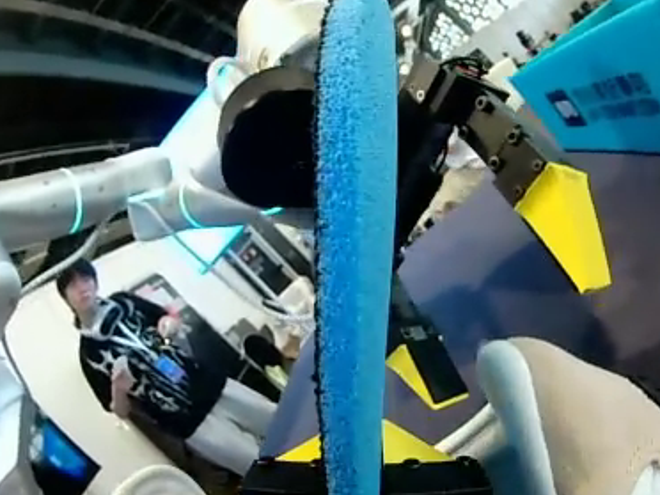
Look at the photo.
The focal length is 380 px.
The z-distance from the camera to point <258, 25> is 26.0 centimeters.
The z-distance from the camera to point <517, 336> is 26.3 centimeters.
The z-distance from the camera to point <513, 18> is 525.9 centimeters.
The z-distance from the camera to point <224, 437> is 144.2 centimeters.
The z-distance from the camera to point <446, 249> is 58.6 centimeters.
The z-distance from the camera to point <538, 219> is 10.1 centimeters.
